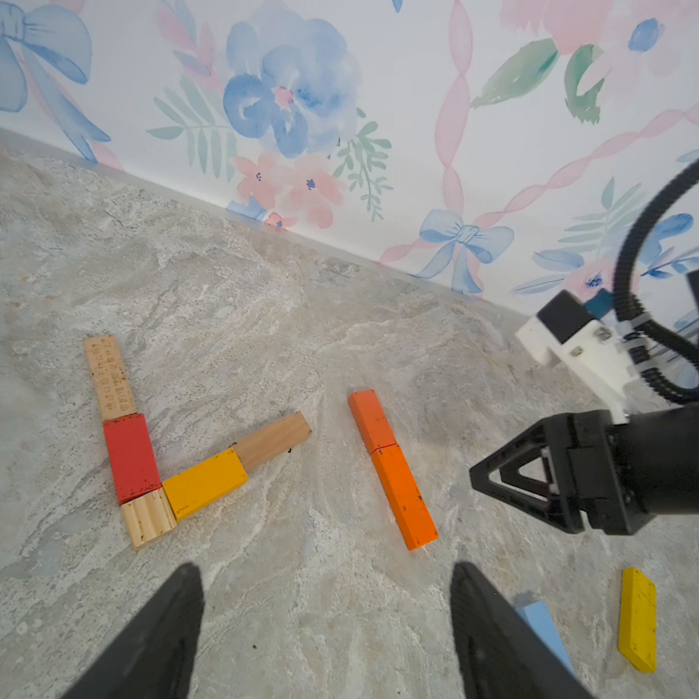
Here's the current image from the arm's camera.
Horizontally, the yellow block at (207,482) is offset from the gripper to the left.
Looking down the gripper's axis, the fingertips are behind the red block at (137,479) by 0.157 meters.
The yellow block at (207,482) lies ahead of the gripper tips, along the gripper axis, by 0.170 meters.
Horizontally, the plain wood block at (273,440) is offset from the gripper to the left.
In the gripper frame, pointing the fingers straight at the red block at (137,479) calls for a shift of 0.142 meters to the left and 0.118 meters down.
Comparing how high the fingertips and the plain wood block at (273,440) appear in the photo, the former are lower.
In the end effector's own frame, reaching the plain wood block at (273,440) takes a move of 0.050 meters to the left, 0.134 meters down and 0.219 meters forward.
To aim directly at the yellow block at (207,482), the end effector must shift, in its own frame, down.
